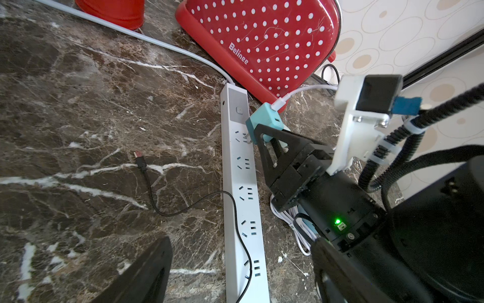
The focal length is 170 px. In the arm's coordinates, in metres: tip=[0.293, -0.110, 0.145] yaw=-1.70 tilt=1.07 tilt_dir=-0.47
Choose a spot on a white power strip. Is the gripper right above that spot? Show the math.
White power strip: pixel (237, 149)
Where the gripper would land: (180, 249)
Gap right in the picture ≈ 0.057 m
Gap up in the picture ≈ 0.124 m
Picture right, in the arm's axes = (cos(yaw), sin(yaw)) = (cos(-1.70), sin(-1.70)) = (-0.129, -0.992)
Picture up, in the arm's axes = (-sin(yaw), cos(yaw)) = (0.992, -0.129)
Move = gap right * picture right + gap up * picture up = 0.057 * (-0.129, -0.992) + 0.124 * (0.992, -0.129) = (0.116, -0.073) m
Goal = tip + move = (0.293, -0.110) + (0.116, -0.073) = (0.409, -0.183) m
Distance to move = sqrt(0.116^2 + (-0.073)^2) = 0.137 m
Lined up (within 0.02 m)? 0.137 >= 0.02, so no
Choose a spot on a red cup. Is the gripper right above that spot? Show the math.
Red cup: pixel (123, 13)
Where the gripper would land: (180, 249)
Gap right in the picture ≈ -0.139 m
Gap up in the picture ≈ 0.291 m
Picture right, in the arm's axes = (cos(yaw), sin(yaw)) = (cos(-1.70), sin(-1.70)) = (-0.129, -0.992)
Picture up, in the arm's axes = (-sin(yaw), cos(yaw)) = (0.992, -0.129)
Move = gap right * picture right + gap up * picture up = -0.139 * (-0.129, -0.992) + 0.291 * (0.992, -0.129) = (0.307, 0.100) m
Goal = tip + move = (0.293, -0.110) + (0.307, 0.100) = (0.600, -0.010) m
Distance to move = sqrt(0.307^2 + 0.100^2) = 0.323 m
Lined up (within 0.02 m)? 0.323 >= 0.02, so no
